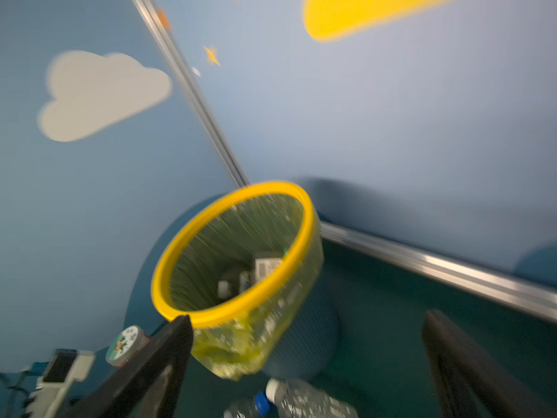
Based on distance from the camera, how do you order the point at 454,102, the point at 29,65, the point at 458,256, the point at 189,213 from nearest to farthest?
the point at 454,102 → the point at 458,256 → the point at 29,65 → the point at 189,213

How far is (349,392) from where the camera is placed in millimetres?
440

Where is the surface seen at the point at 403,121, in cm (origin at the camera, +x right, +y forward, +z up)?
(19.7, 34.6, 13.0)

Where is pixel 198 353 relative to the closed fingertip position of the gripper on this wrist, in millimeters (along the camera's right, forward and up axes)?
(-117, 255, -143)

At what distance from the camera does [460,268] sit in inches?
16.34

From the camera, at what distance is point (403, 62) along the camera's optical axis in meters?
0.294

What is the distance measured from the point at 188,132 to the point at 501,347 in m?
0.868

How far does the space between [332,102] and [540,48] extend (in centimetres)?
27.2

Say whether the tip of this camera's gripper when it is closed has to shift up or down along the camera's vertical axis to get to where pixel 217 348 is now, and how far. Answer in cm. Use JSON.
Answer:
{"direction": "down", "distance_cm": 13.3}

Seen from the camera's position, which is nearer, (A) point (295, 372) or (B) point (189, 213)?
(A) point (295, 372)

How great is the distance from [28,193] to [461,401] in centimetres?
77.3

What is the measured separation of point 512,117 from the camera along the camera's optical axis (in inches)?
9.79

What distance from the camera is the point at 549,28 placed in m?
0.188

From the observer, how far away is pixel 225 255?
0.504 m

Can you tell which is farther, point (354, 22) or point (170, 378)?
point (354, 22)

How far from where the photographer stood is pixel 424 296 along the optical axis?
19.53 inches

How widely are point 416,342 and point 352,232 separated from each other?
0.821ft

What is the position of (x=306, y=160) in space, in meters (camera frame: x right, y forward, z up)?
(0.071, 0.576, 0.115)

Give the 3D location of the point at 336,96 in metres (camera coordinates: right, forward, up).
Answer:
(0.105, 0.402, 0.191)

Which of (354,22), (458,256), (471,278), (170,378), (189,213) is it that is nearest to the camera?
(170,378)

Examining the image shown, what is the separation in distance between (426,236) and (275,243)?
32.1cm

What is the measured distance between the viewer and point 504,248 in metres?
0.365

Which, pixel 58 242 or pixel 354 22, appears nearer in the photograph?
pixel 354 22

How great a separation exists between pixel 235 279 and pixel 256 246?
81mm

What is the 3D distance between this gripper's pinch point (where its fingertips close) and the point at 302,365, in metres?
0.405

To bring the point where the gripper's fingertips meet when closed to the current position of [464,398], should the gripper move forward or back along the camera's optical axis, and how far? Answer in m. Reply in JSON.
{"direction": "back", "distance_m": 0.022}

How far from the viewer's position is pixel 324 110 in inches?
17.34
